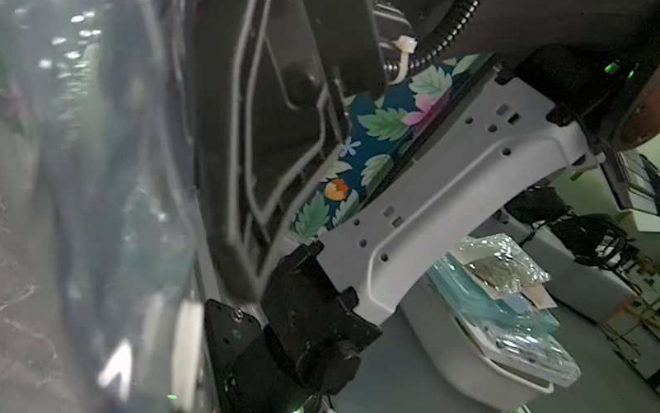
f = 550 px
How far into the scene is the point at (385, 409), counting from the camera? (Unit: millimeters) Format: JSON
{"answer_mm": 723}
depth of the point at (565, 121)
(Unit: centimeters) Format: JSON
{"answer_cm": 41.9}
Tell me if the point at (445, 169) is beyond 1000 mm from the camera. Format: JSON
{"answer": false}
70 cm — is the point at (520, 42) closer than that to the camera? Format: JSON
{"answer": true}
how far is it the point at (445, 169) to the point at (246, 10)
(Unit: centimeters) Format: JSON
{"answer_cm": 34.1}
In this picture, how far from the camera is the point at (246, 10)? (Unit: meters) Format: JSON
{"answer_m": 0.117}
